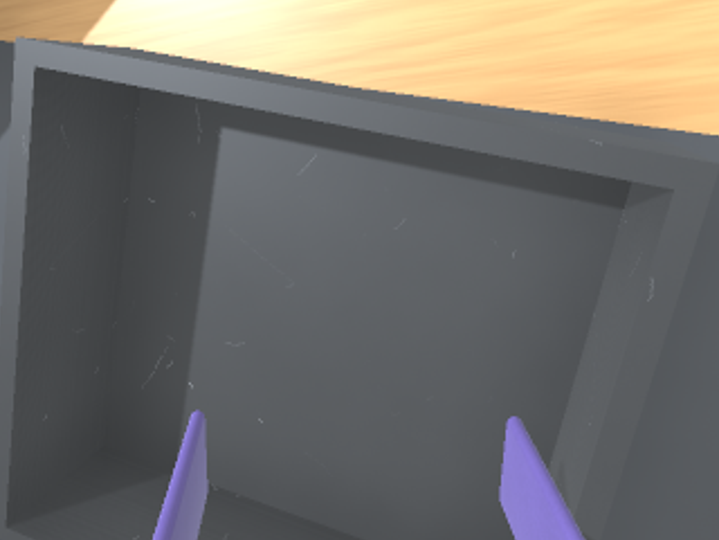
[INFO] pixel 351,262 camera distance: 27.0 cm
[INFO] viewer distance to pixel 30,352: 24.4 cm
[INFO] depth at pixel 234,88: 19.6 cm
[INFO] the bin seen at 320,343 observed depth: 28.1 cm
